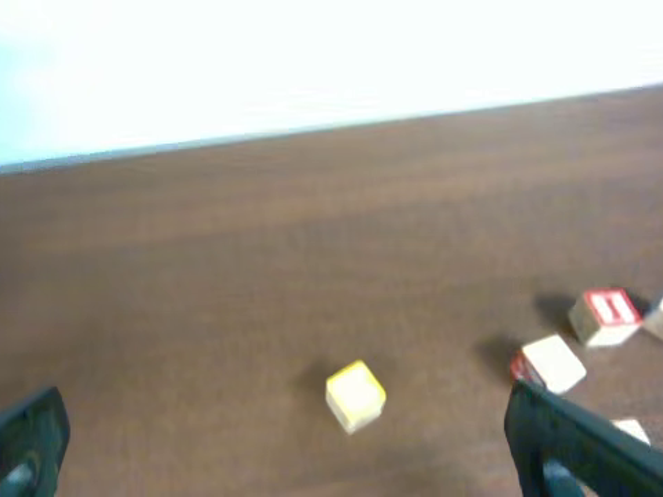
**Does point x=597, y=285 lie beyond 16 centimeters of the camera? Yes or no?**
yes

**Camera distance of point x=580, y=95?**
58.9 centimeters

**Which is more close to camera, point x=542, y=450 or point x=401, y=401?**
point x=542, y=450

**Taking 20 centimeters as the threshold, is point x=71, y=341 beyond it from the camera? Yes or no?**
yes

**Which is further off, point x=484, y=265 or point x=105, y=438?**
point x=484, y=265

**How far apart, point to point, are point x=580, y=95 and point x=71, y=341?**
63.7 centimeters

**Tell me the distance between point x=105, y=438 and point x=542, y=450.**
31.2 centimeters

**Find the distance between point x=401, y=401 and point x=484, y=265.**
15.1 centimeters

